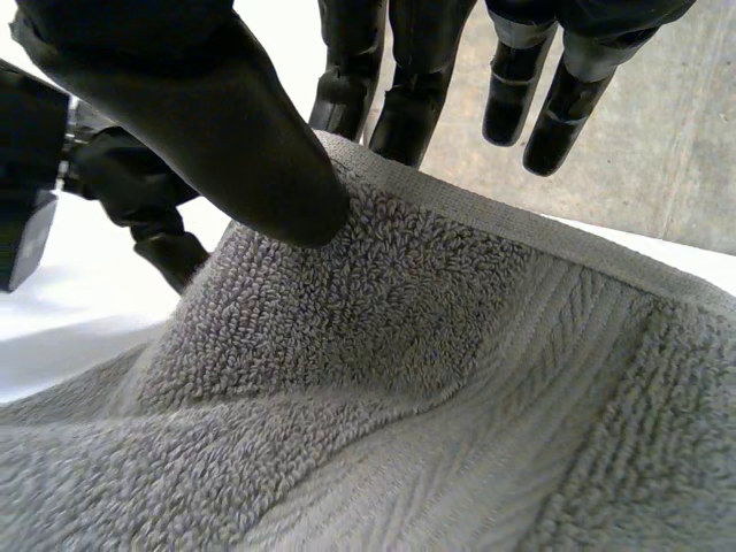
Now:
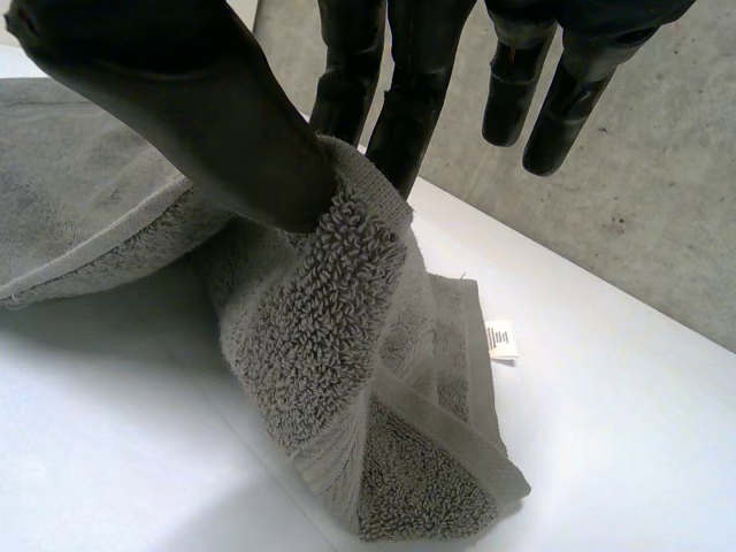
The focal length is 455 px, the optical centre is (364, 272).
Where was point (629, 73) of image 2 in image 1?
out of view
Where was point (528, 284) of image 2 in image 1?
out of view
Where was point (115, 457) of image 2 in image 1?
out of view
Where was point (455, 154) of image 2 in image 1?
[634, 188]
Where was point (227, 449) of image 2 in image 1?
out of view
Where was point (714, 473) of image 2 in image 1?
out of view
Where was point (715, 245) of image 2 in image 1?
out of view
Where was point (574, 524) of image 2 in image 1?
out of view
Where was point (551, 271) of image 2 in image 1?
out of view
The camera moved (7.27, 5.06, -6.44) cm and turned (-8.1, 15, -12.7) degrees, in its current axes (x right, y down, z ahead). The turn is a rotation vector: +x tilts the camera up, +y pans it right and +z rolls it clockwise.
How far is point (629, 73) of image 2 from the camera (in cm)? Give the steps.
Same point in image 1: out of view, so can't triangulate
Depth ≈ 54.2 cm
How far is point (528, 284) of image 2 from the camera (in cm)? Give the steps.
Same point in image 1: out of view, so can't triangulate
Depth ≈ 49.5 cm
